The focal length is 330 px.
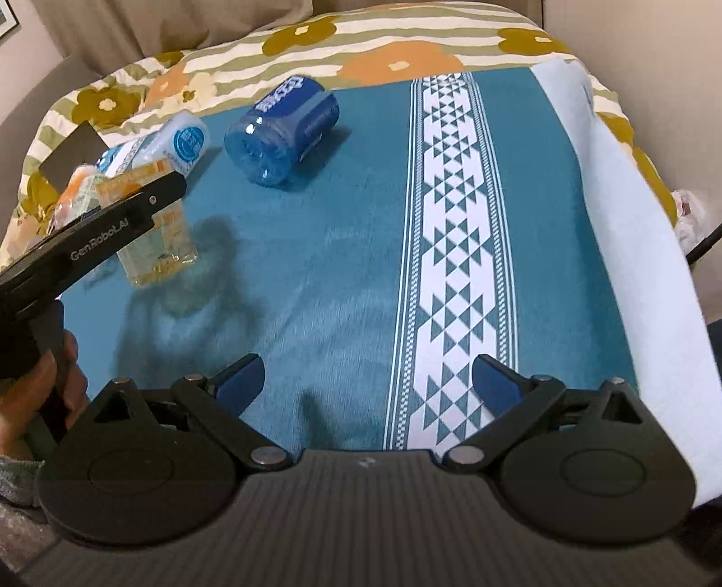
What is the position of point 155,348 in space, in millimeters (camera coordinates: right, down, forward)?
(-158, 54, 215)

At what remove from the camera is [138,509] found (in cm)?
3.5

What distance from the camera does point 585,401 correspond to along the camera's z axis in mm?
74

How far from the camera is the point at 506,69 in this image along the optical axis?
30.8 centimetres

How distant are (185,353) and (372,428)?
0.14 m

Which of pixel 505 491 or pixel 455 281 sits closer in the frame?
pixel 505 491

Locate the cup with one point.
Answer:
(156, 246)

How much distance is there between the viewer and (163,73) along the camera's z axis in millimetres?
1062

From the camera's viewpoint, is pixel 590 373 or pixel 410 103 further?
pixel 410 103

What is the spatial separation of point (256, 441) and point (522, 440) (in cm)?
5.7

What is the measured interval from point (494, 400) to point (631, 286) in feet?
0.30

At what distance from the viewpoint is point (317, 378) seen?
0.604 ft

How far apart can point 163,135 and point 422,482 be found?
0.34 m

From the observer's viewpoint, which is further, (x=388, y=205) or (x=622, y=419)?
(x=388, y=205)

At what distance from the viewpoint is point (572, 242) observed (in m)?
0.19

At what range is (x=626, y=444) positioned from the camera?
4.7 centimetres

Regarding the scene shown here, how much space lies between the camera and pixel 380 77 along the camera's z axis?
0.65 m

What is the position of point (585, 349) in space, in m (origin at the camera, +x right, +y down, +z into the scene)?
(0.125, 0.041, 0.158)
